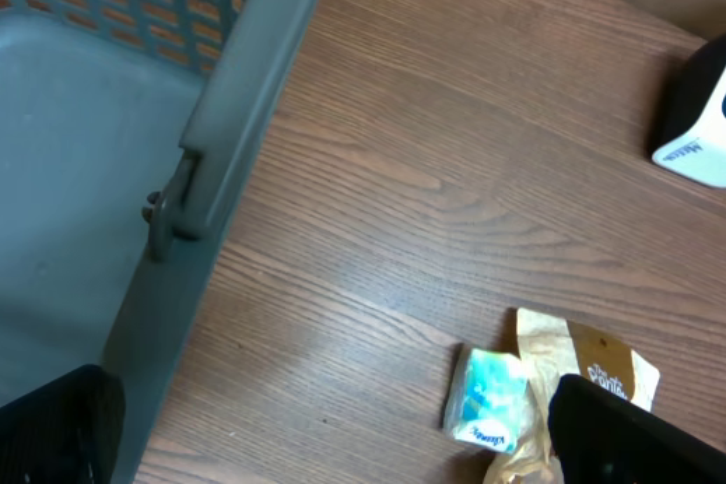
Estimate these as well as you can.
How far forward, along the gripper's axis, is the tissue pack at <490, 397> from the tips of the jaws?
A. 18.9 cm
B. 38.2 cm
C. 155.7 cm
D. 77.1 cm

A.

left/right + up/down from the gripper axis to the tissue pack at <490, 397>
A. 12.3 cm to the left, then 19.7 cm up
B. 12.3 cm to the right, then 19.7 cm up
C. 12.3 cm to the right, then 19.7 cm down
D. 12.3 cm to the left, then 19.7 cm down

C.

